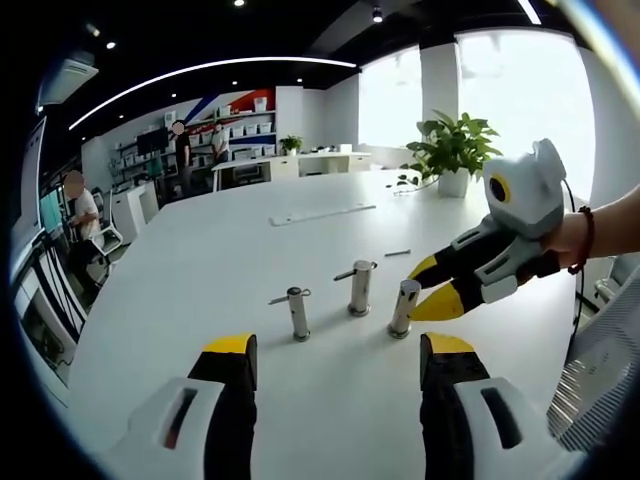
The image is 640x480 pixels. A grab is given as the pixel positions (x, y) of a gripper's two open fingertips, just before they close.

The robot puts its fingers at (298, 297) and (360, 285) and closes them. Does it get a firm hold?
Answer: No

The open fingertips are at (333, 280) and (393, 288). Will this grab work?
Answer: Yes

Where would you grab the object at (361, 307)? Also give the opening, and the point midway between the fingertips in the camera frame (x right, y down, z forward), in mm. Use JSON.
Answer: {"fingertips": [[335, 303], [374, 278]], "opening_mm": 62, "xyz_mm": [24, 50, 225]}

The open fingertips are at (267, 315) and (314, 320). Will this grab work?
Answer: Yes

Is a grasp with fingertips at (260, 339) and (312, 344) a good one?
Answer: No

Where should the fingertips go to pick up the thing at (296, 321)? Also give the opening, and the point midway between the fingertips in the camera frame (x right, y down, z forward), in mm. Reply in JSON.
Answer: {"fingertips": [[256, 311], [329, 321]], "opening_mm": 75, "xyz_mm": [-41, 69, 191]}

